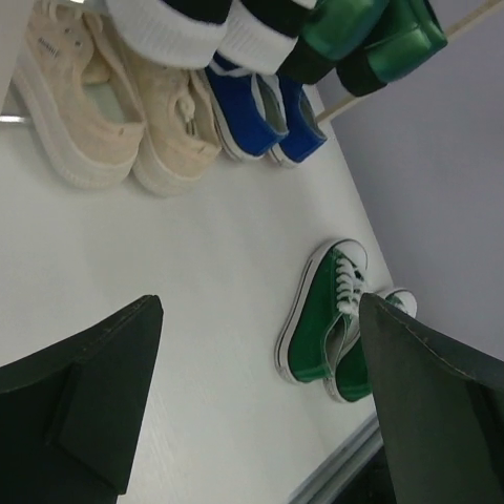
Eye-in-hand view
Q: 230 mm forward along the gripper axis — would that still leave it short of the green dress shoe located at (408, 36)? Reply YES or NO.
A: YES.
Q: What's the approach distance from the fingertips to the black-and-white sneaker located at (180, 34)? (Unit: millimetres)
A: Roughly 187 mm.
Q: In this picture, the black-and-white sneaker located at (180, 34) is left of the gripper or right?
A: Left.
